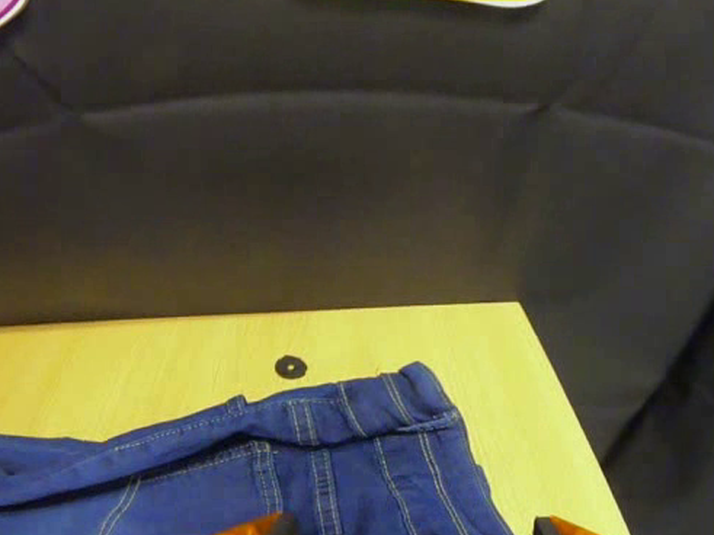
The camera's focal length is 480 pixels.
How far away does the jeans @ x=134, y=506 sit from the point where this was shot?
approximately 219 millimeters
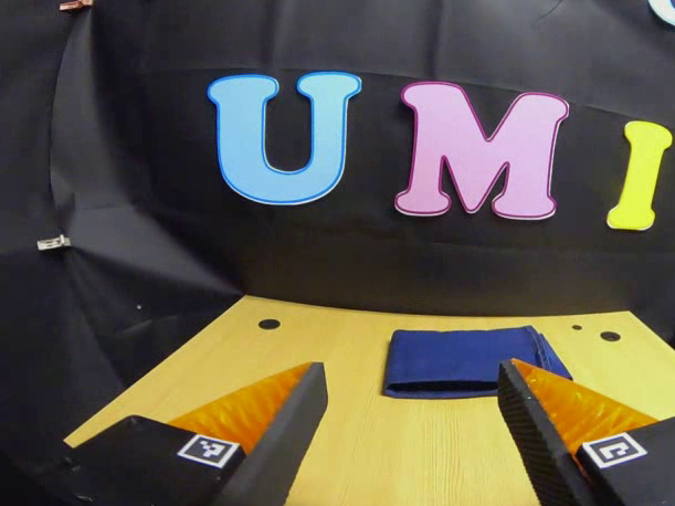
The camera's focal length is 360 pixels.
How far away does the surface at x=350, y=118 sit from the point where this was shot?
approximately 685 millimeters
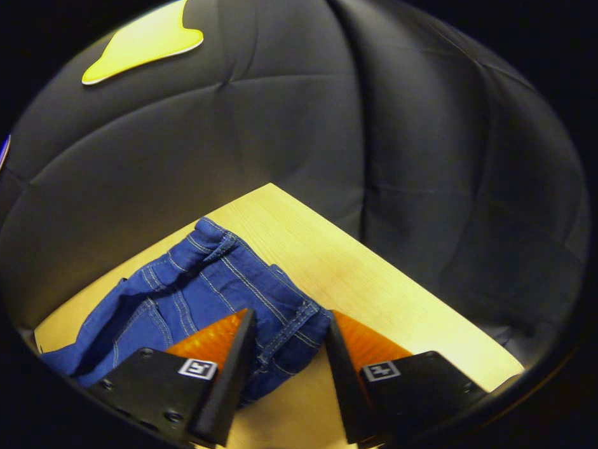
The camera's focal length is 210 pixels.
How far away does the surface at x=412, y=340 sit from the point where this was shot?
approximately 112 millimeters
